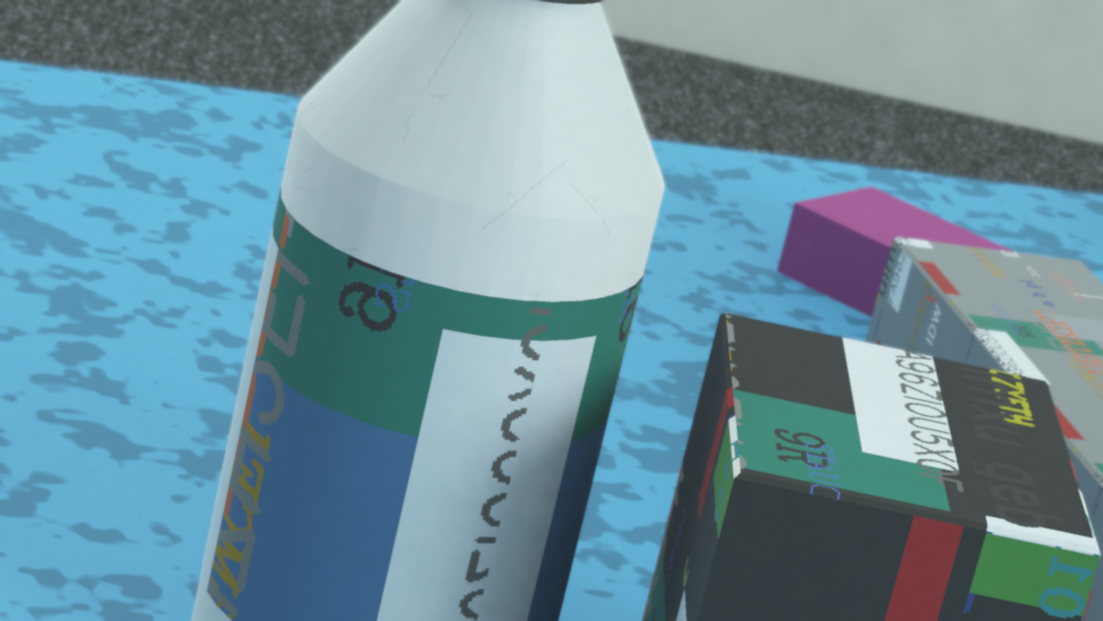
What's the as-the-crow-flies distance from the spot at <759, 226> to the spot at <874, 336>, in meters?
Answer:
about 0.101m
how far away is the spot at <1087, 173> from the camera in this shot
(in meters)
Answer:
about 3.544m
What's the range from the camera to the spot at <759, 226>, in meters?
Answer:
about 0.904m
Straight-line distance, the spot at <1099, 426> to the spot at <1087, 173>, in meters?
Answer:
about 2.855m
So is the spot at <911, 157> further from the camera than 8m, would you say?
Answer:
no
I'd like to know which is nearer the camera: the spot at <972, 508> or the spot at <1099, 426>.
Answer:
the spot at <972, 508>
